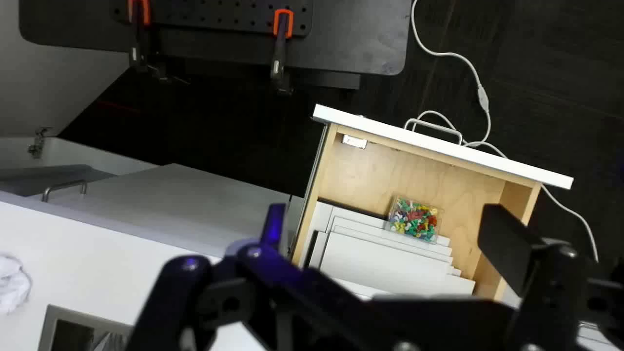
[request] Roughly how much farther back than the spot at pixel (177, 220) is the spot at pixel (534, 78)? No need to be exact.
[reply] 71 cm
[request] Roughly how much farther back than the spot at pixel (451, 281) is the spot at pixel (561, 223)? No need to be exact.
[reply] 86 cm
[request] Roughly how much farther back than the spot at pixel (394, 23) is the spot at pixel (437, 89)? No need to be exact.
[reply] 87 cm
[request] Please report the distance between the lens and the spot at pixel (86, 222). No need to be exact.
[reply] 51 cm
